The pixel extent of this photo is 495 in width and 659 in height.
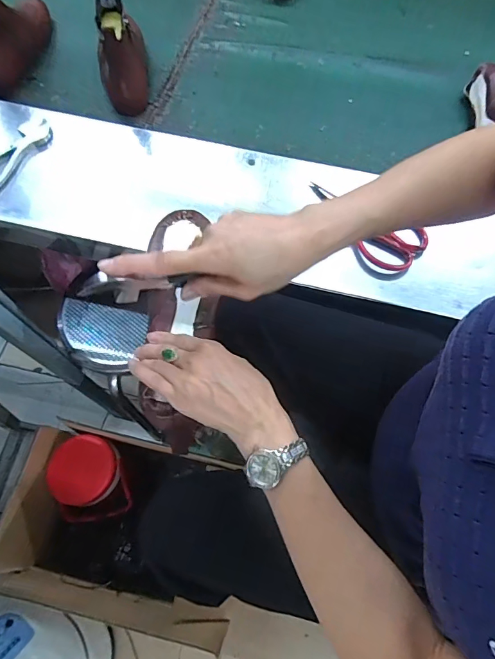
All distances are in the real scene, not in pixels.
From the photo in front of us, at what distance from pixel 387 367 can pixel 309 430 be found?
0.464 feet

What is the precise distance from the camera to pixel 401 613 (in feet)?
0.970

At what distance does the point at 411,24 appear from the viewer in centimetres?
83.0

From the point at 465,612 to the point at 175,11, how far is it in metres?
1.089

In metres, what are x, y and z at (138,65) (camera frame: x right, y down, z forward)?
(-0.176, -0.437, 0.686)

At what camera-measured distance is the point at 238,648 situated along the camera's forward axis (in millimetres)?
1076

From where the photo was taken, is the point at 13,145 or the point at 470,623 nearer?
the point at 470,623

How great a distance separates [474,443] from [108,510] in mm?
942

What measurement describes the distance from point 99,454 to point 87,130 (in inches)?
25.72

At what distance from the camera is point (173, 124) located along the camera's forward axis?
0.740 meters

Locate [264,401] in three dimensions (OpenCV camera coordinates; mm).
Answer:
(16, 61, 355)

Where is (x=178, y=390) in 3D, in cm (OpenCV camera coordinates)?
(-5.7, 5.1, 35.6)

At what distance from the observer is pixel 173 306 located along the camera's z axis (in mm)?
444

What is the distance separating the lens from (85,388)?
97.7 centimetres

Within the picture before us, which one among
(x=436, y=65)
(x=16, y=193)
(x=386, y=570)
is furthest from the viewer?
(x=436, y=65)

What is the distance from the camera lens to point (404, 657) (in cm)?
27.8

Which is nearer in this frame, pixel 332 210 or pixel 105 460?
pixel 332 210

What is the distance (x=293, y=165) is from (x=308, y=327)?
0.900 ft

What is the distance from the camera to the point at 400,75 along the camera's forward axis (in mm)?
784

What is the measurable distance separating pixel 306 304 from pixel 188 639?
65.1cm

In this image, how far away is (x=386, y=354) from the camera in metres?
0.580

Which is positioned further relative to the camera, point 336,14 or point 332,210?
point 336,14

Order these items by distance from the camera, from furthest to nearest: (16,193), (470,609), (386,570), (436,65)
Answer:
(436,65) → (16,193) → (386,570) → (470,609)
